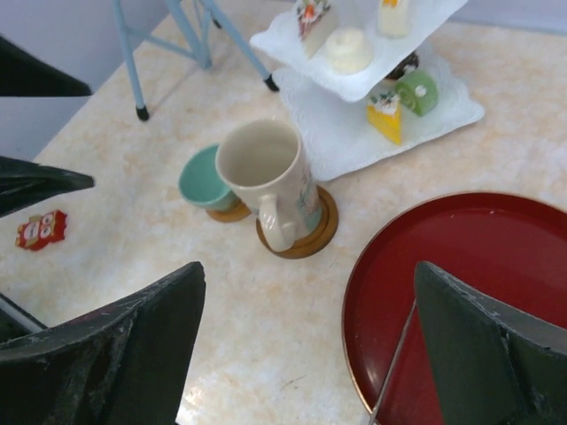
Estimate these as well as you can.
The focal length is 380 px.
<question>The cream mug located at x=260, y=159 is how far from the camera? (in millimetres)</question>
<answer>443</answer>
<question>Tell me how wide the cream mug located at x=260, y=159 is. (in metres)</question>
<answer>0.076</answer>
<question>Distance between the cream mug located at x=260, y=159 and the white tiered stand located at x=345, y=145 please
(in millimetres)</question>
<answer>154</answer>
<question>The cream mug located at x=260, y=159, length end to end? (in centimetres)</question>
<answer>15.0</answer>
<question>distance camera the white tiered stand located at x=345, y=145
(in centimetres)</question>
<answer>54.9</answer>
